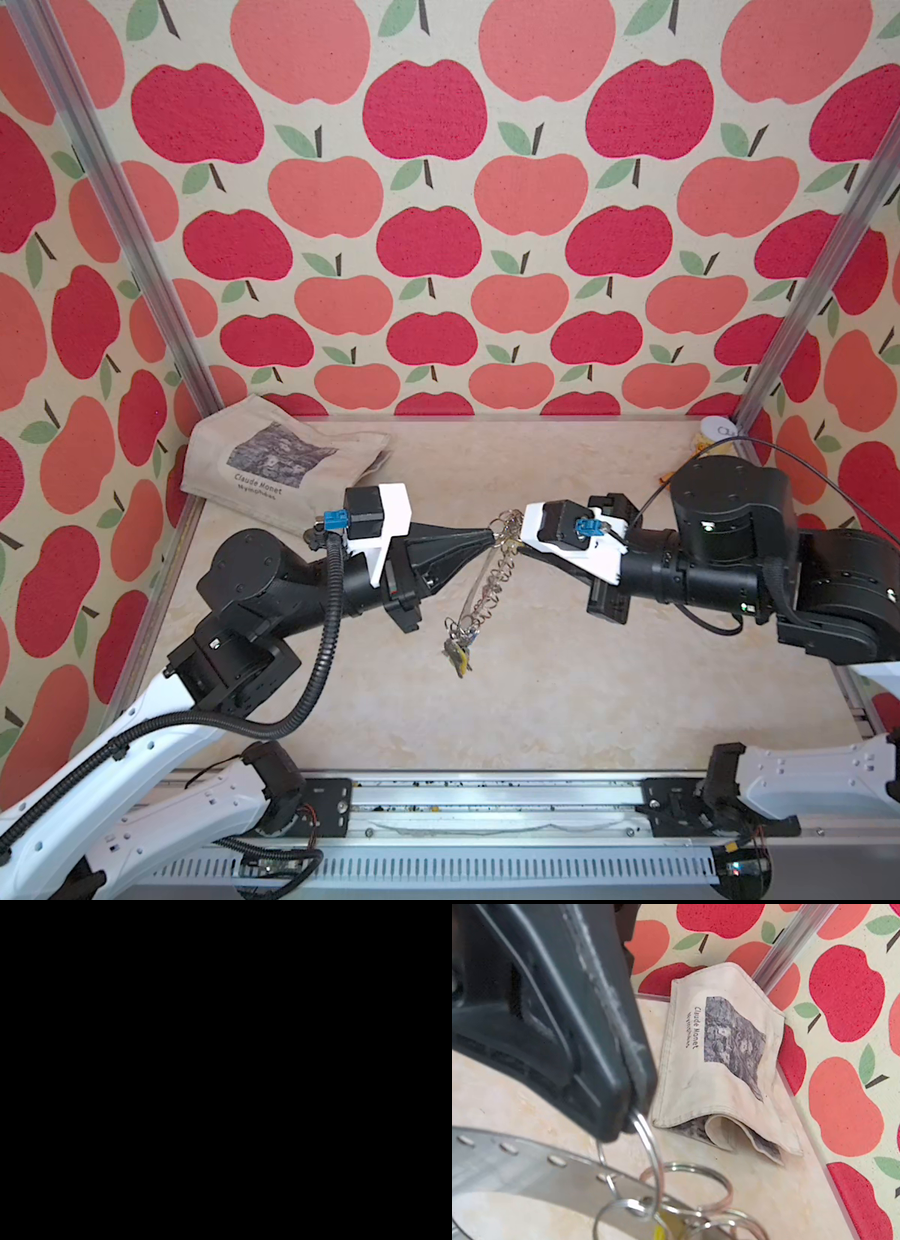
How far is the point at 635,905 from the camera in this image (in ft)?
0.510

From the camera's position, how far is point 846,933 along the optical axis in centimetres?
81.2

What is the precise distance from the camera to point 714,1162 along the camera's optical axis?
0.681 m

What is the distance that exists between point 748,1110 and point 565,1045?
621 millimetres

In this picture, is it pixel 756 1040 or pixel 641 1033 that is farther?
pixel 756 1040

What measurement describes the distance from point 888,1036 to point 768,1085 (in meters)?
0.221

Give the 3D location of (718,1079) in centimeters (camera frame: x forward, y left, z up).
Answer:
(66.7, -6.7, -1.2)

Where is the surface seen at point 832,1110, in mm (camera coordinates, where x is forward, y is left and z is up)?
(821, -304, -72)

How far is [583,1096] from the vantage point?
81 mm

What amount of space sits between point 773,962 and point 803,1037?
0.580 ft

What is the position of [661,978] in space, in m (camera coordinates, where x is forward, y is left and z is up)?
(0.900, 0.033, 0.188)

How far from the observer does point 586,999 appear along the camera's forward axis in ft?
0.243

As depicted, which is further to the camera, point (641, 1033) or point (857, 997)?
point (857, 997)

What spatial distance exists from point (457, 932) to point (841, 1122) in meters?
0.805

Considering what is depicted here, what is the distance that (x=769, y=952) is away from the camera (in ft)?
3.077

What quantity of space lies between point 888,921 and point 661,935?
40.0 centimetres

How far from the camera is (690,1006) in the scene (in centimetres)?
79.0

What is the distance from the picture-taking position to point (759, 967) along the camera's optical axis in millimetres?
965

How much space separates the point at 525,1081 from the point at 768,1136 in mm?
627

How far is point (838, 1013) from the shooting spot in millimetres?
822
